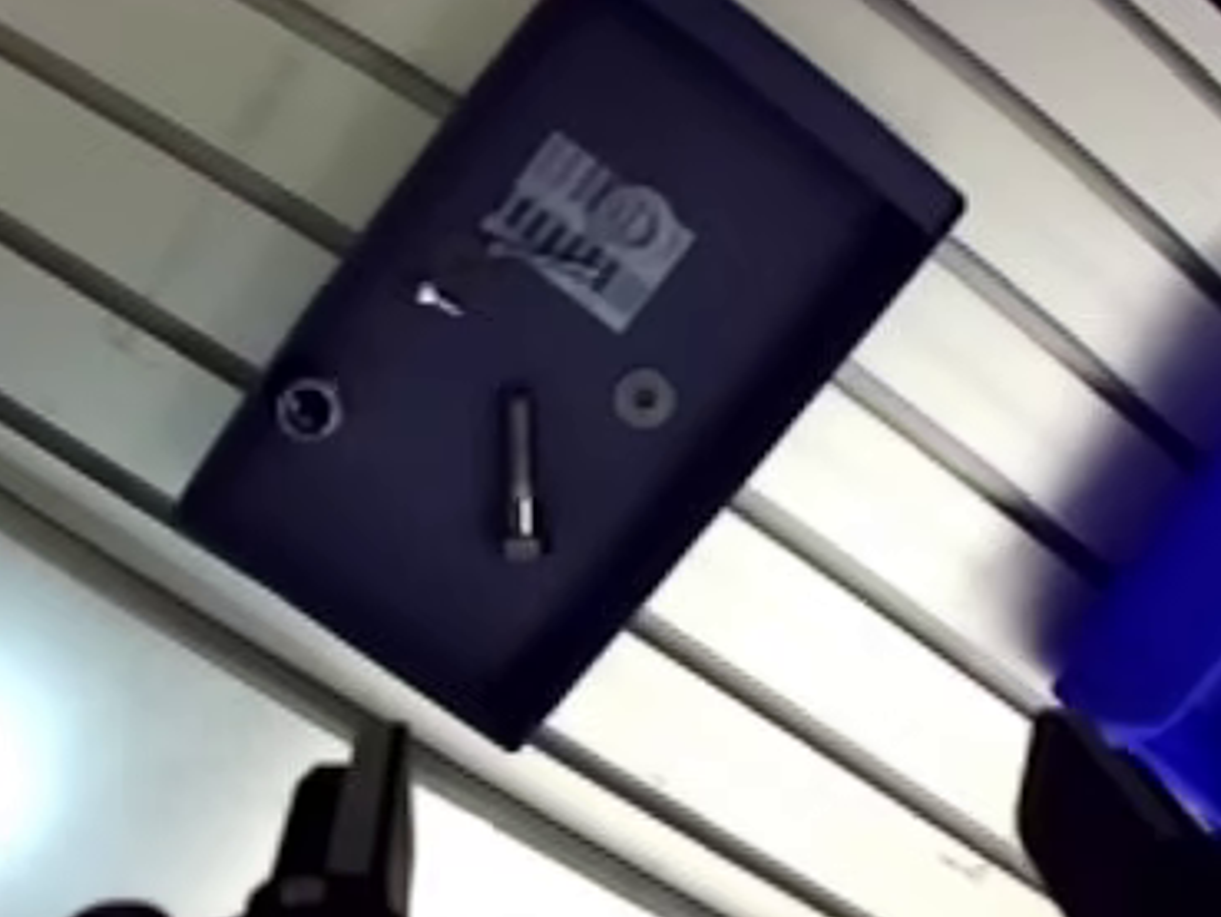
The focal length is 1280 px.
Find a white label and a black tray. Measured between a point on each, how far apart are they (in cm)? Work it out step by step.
White label: pixel (587, 223), depth ≈ 34.8 cm
Black tray: pixel (759, 203), depth ≈ 34.7 cm
Difference across the image ≈ 5.0 cm
Depth difference = 34.8 - 34.7 = 0.1 cm
Straight-line distance = √(difference across the image² + depth difference²) = √(5.0² + 0.1²) = 5.0 cm
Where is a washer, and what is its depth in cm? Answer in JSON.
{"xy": [650, 395], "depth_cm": 36.7}
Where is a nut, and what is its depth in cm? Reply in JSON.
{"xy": [302, 408], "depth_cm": 36.6}
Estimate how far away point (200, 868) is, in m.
0.416
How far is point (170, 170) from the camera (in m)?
0.350
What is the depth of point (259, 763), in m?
0.400
